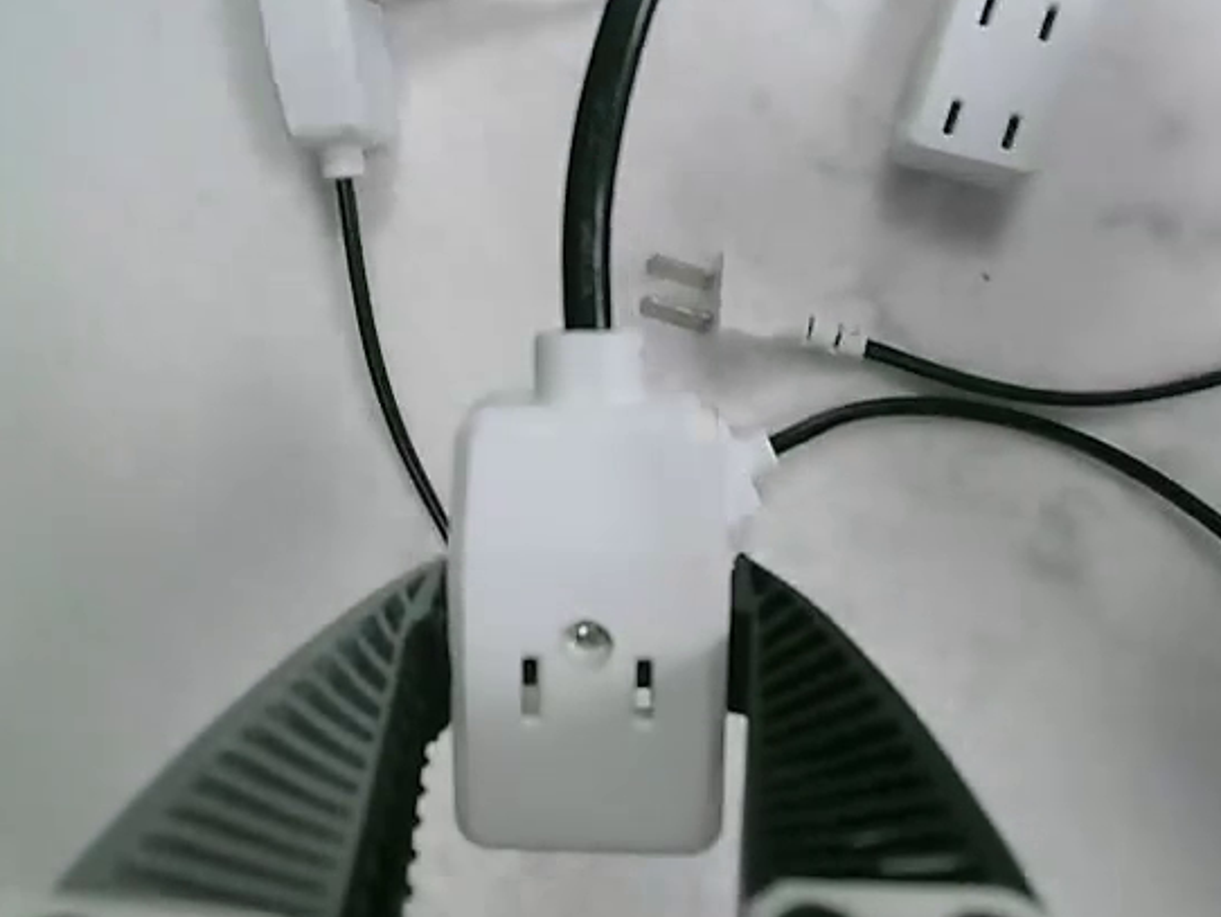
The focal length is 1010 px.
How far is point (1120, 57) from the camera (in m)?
0.218
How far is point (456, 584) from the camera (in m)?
0.115
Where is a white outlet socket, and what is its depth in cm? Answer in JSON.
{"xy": [584, 656], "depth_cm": 11.2}
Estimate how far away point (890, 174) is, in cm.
23.0
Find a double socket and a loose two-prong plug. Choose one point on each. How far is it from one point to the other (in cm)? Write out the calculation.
Double socket: pixel (1001, 37), depth: about 20.4 cm
Loose two-prong plug: pixel (681, 298), depth: about 24.3 cm
Difference in the image plane: about 7.6 cm
Depth difference = 24.3 - 20.4 = 3.9 cm
Total distance = sqrt(difference in the image plane^2 + depth difference^2) = sqrt(7.6^2 + 3.9^2) = 8.5 cm
